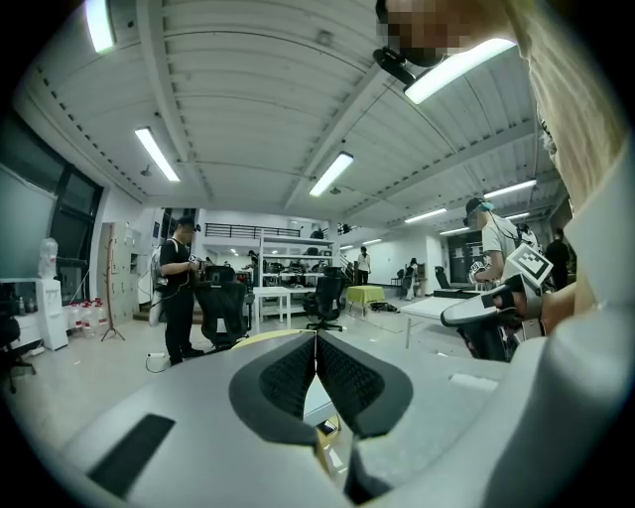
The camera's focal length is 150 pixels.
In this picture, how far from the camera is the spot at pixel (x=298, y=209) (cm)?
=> Around 421.6 centimetres.
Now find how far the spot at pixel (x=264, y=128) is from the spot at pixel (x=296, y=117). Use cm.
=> Around 47.1 centimetres.
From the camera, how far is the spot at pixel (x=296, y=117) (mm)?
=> Around 1502 millimetres.
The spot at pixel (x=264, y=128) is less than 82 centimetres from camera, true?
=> Nope.
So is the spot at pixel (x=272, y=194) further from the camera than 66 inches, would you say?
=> Yep.
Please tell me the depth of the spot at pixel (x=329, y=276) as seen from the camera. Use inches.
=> Around 92.1 inches.
